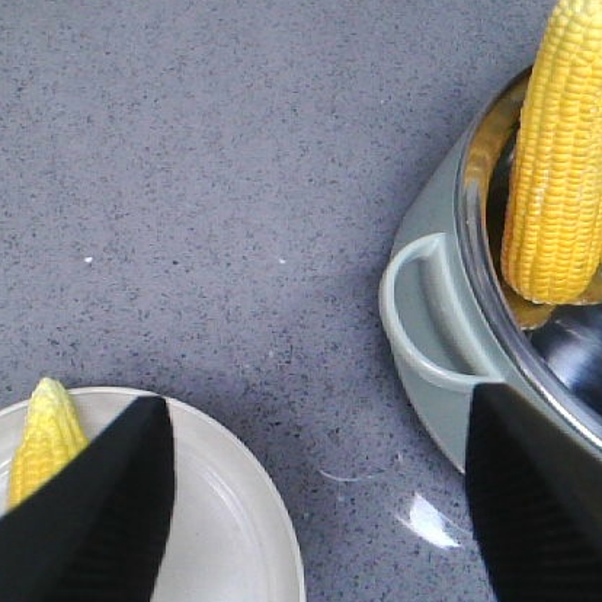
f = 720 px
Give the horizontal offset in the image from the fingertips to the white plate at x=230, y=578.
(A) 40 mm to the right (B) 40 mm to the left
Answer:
(B) 40 mm to the left
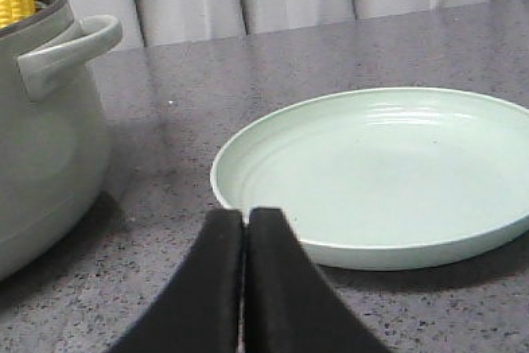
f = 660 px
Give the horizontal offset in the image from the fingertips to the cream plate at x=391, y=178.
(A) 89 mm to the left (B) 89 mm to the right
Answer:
(B) 89 mm to the right
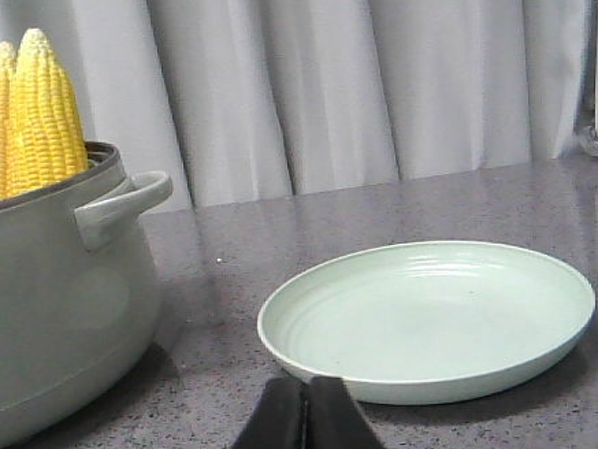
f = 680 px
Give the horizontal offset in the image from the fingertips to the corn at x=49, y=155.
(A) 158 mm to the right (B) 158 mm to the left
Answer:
(B) 158 mm to the left
